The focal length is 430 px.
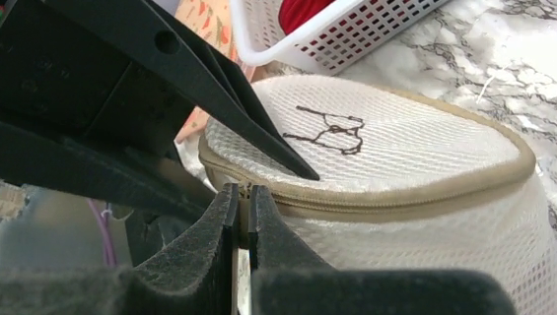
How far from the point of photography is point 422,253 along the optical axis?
0.558ft

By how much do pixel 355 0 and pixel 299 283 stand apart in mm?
326

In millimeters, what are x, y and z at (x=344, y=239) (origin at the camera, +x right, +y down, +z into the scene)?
(25, 31, 165)

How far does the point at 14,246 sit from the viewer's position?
2.728 feet

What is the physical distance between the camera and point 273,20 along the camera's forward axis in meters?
0.467

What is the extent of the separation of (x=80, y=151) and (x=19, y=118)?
0.076ft

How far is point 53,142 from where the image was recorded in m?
0.146

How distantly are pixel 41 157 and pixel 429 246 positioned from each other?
0.148 metres

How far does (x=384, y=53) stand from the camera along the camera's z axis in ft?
1.398

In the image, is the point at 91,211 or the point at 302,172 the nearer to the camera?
the point at 302,172

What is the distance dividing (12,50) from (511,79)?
33.7cm

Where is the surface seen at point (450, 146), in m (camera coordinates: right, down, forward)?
(0.078, -0.005, 0.196)

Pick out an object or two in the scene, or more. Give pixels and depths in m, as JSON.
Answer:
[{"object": "black bra drawing", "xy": [326, 131], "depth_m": 0.194}]

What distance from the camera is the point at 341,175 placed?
0.170m

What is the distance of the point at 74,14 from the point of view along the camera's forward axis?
13.2 cm

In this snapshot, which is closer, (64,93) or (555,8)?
(64,93)

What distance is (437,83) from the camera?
1.233ft

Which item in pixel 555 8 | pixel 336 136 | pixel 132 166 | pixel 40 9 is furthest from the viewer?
pixel 555 8
